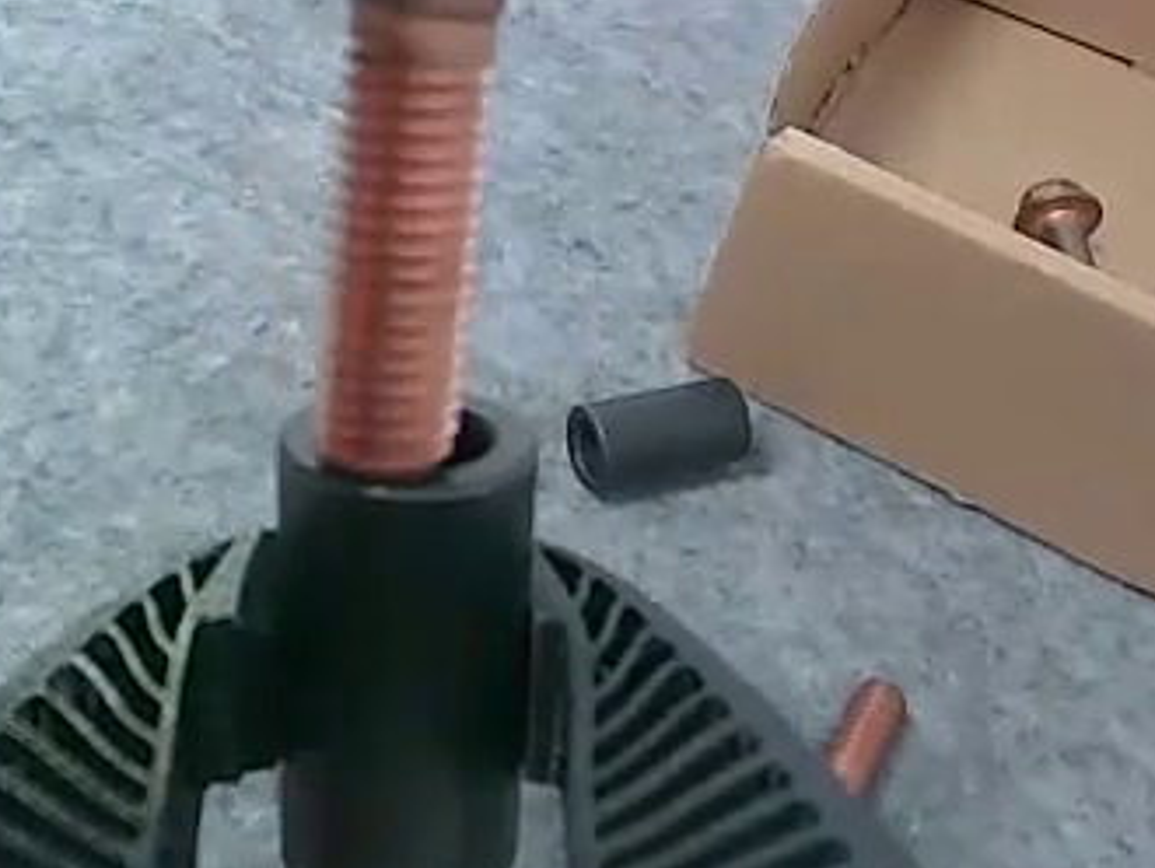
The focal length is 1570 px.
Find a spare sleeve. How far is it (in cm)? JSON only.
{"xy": [659, 435], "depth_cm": 31.9}
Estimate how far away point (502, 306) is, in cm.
35.4
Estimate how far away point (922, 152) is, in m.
0.41
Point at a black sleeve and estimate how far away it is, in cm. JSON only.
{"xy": [404, 684], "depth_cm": 11.1}
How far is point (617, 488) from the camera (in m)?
0.32
